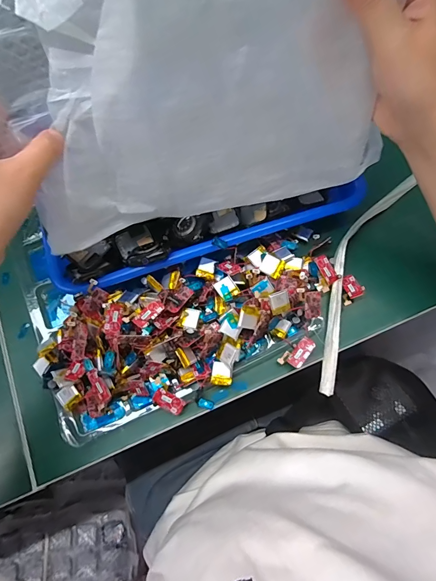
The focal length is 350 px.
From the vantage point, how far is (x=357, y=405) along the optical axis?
42.9 cm

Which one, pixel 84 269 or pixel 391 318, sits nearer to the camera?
pixel 84 269

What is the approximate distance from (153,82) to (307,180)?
6.11 inches

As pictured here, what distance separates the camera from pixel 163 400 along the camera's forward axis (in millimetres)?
313

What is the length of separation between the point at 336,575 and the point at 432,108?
29.3 centimetres

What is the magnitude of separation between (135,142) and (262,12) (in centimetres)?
11.7

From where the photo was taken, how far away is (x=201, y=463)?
464 mm

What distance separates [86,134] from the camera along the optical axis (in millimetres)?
273

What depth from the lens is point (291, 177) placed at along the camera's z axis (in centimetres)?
31.4

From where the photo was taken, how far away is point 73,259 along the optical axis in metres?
0.343

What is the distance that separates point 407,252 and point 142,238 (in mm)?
279

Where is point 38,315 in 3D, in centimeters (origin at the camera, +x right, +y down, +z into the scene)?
(-18.1, 2.6, 35.4)

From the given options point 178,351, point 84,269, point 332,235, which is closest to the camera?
point 178,351

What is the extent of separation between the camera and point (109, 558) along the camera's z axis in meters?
0.730

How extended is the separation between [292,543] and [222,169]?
0.881 ft

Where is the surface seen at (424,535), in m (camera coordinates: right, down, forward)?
(0.119, 0.141, 0.202)

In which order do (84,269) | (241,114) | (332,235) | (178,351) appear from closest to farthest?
1. (241,114)
2. (178,351)
3. (84,269)
4. (332,235)

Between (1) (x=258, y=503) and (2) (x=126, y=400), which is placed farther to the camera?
(2) (x=126, y=400)

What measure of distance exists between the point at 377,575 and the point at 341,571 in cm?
1.8

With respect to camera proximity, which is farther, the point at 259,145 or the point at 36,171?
the point at 259,145

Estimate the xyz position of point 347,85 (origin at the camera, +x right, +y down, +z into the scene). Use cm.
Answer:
(9.4, -14.9, 25.5)

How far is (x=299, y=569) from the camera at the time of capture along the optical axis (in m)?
0.195

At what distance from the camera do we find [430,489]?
0.227 meters
